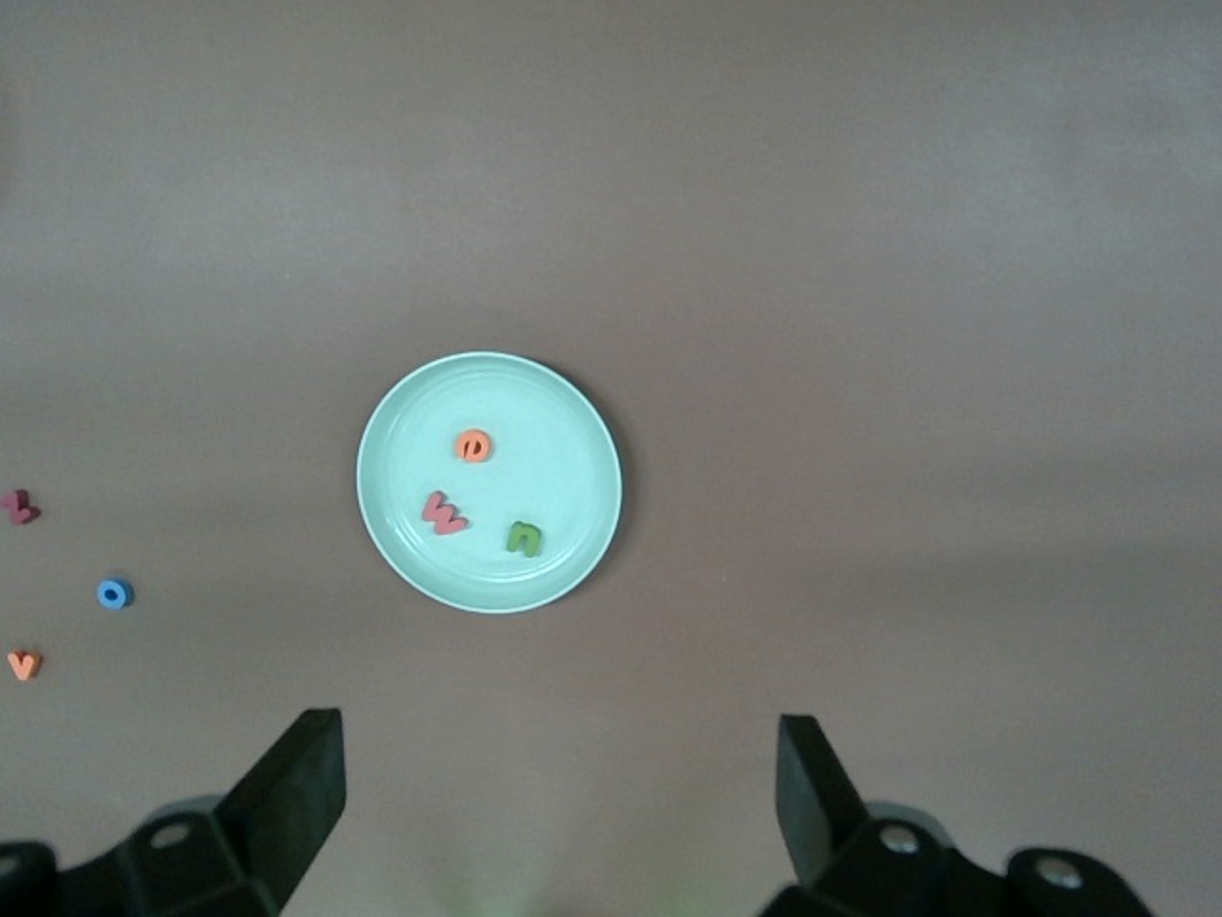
Could a parallel gripper set to 110 millimetres close around the blue plate? no
